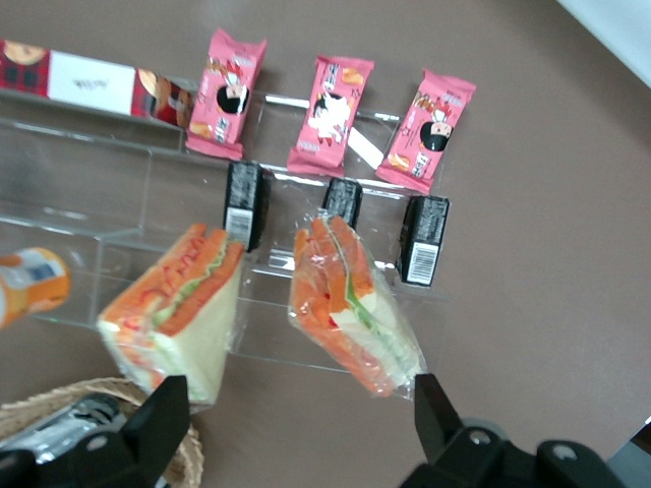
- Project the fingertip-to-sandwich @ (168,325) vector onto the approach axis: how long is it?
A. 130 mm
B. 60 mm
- B
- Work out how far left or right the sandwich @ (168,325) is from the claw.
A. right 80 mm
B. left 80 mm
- B
